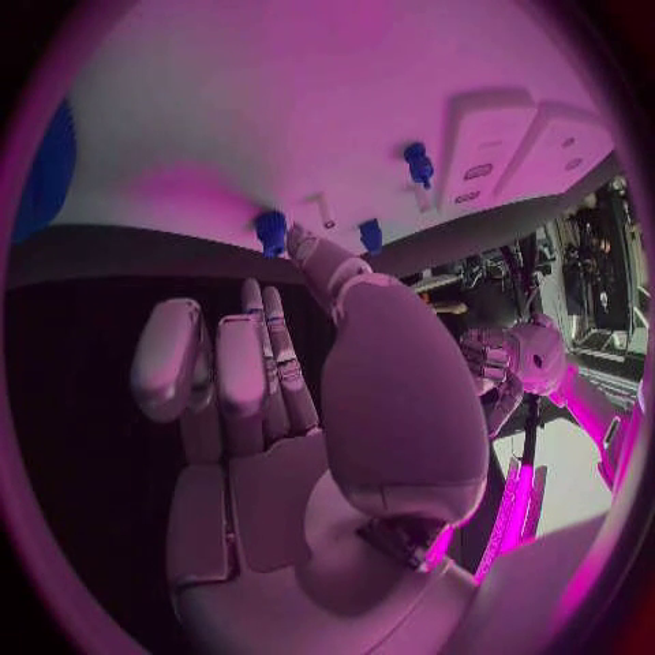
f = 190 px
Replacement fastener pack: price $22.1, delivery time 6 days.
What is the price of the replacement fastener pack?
$22.1
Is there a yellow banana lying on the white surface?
No, there is no banana on the white surface.
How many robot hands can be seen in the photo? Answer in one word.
Two
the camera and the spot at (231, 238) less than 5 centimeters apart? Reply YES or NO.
NO
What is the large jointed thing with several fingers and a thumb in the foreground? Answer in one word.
Hand
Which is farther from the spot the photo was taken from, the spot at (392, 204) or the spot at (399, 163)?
Looks like the spot at (392, 204).
